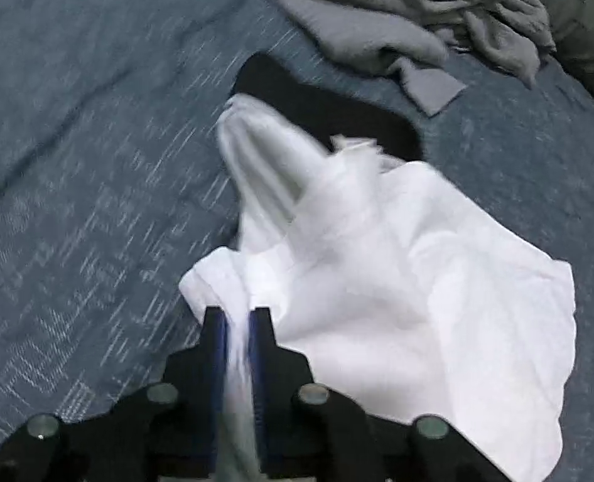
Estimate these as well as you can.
Measure the surface at (329, 423) to the surface at (489, 238), straight line. In cm, please.

20.3 centimeters.

Measure the surface at (75, 286) to the surface at (468, 412), straight line. In cm, please.

19.2 centimeters.

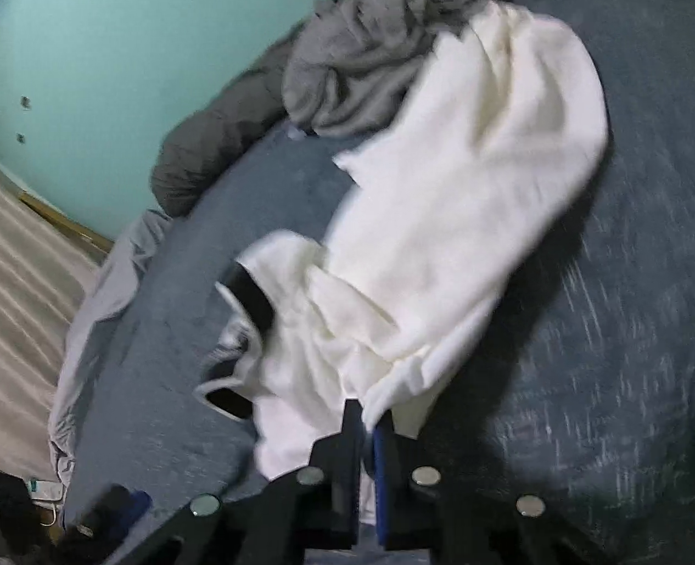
Measure the surface at (413, 545) to the surface at (461, 305), straight line. In cm, please.

11.2 centimeters.

Measure the surface at (105, 295) to the surface at (556, 420), straight line. In cm, please.

154.9 centimeters.

